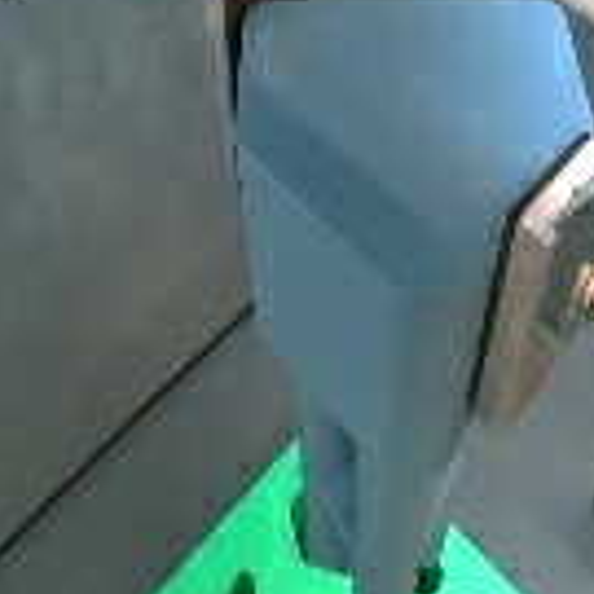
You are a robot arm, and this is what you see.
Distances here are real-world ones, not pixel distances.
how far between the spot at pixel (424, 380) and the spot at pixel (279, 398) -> My estimate is 13.6 inches.
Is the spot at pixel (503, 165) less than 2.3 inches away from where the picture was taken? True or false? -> false
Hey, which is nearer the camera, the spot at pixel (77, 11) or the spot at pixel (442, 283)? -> That would be the spot at pixel (442, 283).
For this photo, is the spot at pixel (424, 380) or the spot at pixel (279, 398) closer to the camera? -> The spot at pixel (424, 380) is in front.
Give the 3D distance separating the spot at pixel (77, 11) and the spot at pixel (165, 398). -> Around 7.3 inches.
